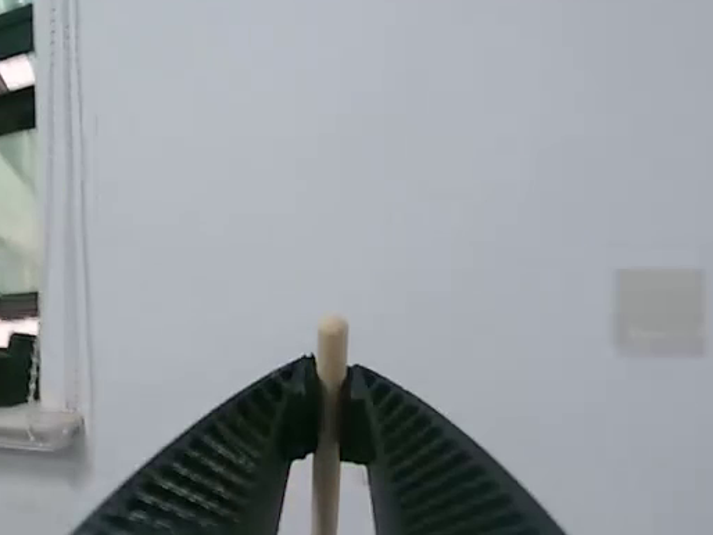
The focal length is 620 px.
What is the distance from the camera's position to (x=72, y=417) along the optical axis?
0.64m

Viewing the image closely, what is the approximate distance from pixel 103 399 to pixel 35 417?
81 millimetres

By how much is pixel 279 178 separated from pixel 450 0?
0.20 meters

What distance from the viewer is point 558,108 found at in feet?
1.45

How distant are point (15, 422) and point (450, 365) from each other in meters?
0.46

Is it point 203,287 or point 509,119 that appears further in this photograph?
point 203,287

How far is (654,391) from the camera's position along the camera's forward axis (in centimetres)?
41.8

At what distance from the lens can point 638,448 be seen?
423 millimetres

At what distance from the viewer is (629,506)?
426 mm

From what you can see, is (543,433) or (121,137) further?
(121,137)

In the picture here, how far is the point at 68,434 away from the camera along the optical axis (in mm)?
637

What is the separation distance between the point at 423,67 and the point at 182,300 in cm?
30.5

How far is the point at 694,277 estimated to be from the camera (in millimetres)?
404

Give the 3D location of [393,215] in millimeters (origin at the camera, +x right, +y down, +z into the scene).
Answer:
(29, -42, 498)

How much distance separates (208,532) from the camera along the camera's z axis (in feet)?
0.27

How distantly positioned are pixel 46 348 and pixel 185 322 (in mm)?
181

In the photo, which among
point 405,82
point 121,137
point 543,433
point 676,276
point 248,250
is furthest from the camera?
point 121,137

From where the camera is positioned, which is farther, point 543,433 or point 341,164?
point 341,164

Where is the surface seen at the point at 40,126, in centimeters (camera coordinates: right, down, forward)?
(-32.6, -14.6, 65.6)

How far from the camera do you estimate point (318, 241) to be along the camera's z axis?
1.730ft

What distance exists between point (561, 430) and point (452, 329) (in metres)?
0.10

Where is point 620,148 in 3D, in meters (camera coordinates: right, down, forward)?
(0.181, -0.081, 0.423)

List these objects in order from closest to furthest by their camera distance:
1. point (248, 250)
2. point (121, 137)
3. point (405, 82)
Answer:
point (405, 82) < point (248, 250) < point (121, 137)
